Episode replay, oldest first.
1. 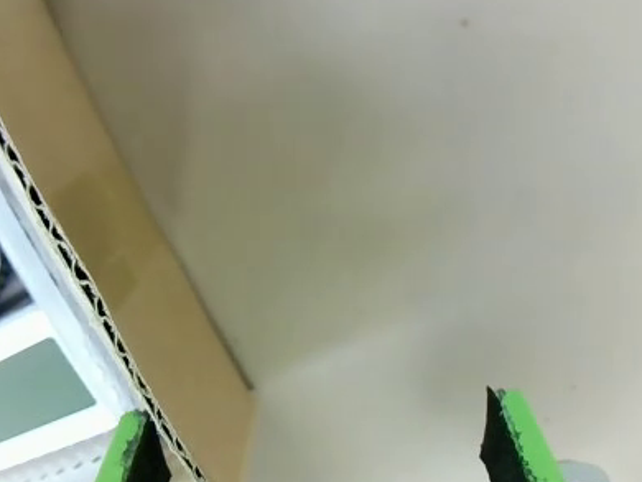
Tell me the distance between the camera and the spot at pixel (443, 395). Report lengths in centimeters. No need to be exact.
From the viewpoint of this photo, the spot at pixel (443, 395) is 33 cm away.

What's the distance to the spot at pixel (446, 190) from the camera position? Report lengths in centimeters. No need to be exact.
The distance between the lens and the spot at pixel (446, 190) is 29 cm.

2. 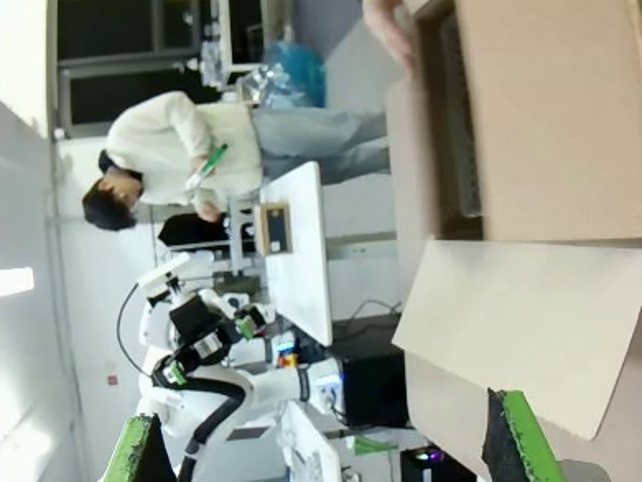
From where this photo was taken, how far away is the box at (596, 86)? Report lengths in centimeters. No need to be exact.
The estimated depth of the box at (596, 86) from the camera is 35 cm.

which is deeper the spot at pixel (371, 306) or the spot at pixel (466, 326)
Of the spot at pixel (371, 306) and the spot at pixel (466, 326), the one farther from the camera is the spot at pixel (371, 306).

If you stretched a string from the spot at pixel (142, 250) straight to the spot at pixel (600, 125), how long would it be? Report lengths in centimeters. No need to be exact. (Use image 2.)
A straight line from the spot at pixel (142, 250) to the spot at pixel (600, 125) would be 508 cm long.

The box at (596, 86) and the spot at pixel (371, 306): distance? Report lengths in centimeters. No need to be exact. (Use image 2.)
The estimated distance from the spot at pixel (371, 306) to the box at (596, 86) is 297 cm.

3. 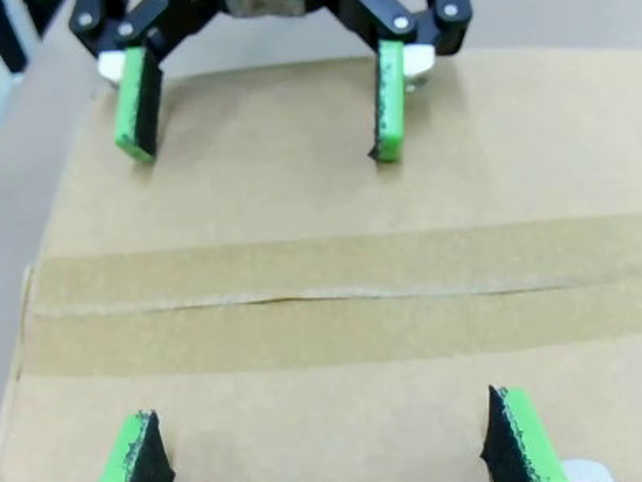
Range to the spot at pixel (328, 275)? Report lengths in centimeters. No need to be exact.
The distance from the camera to the spot at pixel (328, 275) is 19 cm.

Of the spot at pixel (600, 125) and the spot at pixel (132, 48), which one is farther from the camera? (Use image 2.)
Measured from the camera, the farther of the spot at pixel (132, 48) and the spot at pixel (600, 125) is the spot at pixel (132, 48).

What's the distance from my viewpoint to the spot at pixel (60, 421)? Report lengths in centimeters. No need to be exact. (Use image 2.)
From where the picture was taken, the spot at pixel (60, 421) is about 440 cm away.

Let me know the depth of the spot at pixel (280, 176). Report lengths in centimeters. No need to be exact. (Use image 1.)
Relative to the camera, the spot at pixel (280, 176) sits at a depth of 29 cm.

